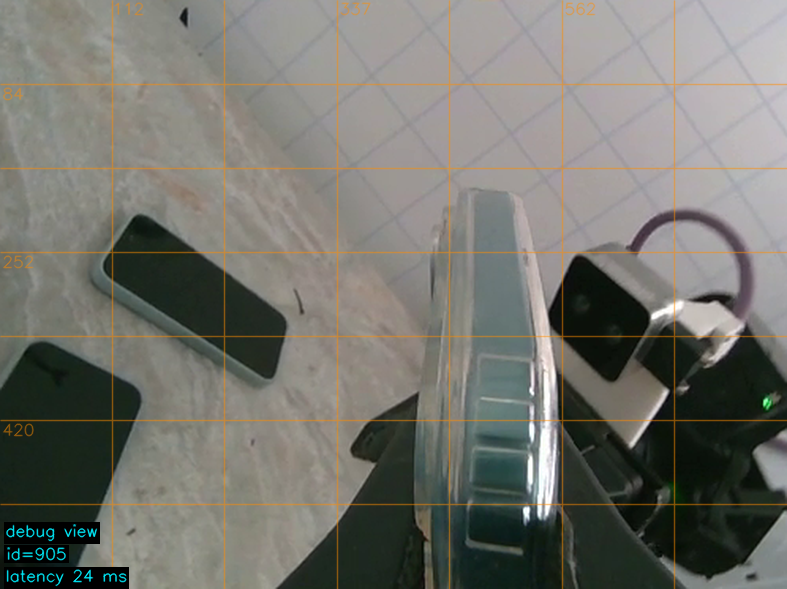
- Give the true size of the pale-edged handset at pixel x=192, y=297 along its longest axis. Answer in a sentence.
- Judging from the image, the pale-edged handset at pixel x=192, y=297 is about 14 cm long.
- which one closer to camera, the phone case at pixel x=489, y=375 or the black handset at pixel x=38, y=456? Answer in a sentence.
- Measured from the camera, the closer of the phone case at pixel x=489, y=375 and the black handset at pixel x=38, y=456 is the phone case.
